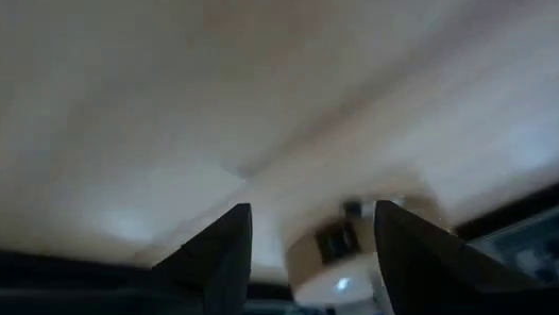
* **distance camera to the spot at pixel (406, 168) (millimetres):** 210
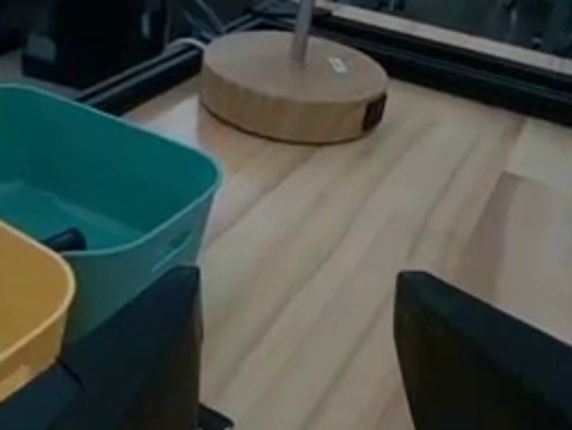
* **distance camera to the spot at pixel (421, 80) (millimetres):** 641
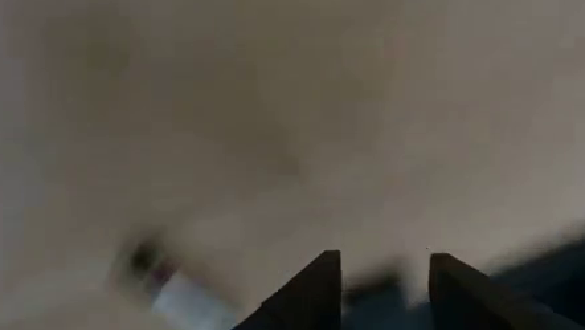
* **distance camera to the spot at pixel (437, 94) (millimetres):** 111
